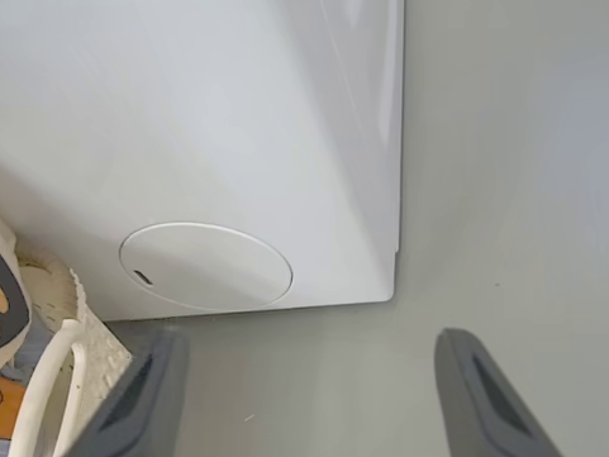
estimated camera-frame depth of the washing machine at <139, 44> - 9.6 in
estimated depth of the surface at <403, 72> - 21.4 in
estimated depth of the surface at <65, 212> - 13.6 in
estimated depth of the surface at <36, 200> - 13.2 in
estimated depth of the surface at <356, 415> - 15.4 in
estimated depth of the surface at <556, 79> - 19.3 in
